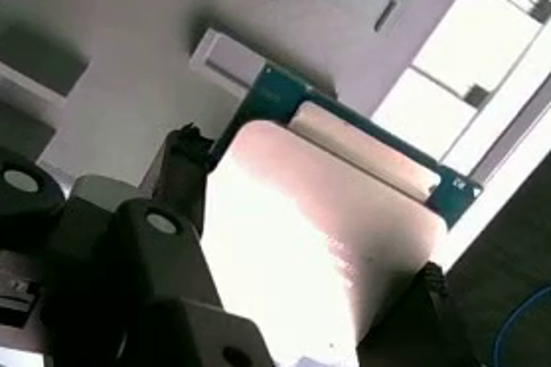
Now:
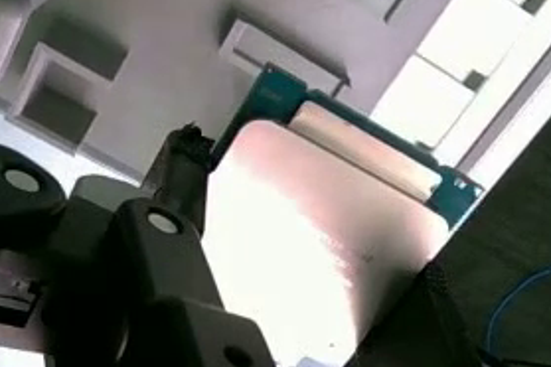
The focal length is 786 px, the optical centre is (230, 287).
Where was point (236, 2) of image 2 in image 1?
[208, 9]
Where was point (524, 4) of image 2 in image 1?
[533, 12]
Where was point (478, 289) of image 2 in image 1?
[486, 303]
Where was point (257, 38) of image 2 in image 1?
[232, 49]
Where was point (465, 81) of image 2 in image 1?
[466, 97]
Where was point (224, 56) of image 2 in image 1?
[195, 68]
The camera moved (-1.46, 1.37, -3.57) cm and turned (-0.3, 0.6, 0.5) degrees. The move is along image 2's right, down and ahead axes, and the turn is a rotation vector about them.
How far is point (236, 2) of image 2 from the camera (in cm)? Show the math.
Same point in image 1: (208, 9)
Lens distortion: small
Corrected for the turn = (208, 9) rotated by (0.3, -0.6, -0.5) degrees = (197, 4)
Parallax in x = 197 - 236 = -39 px
Pixels from centre = 197 - 230 = -33 px
Depth = (focal length * move right - pixels from centre * move ahead) / parallax = (786 * (-1.46) - (-33) * (-3.57)) / (-39) = (-1147.56 - 117.81) / (-39) = -1265.37 / (-39) = 32.4 cm
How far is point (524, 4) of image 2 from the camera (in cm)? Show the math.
Same point in image 1: (533, 12)
Lens distortion: small
Corrected for the turn = (533, 12) rotated by (0.3, -0.6, -0.5) degrees = (522, 6)
Parallax in x = 522 - 524 = -2 px, too small to triangulate
Depth by eye ~ 33.1 cm
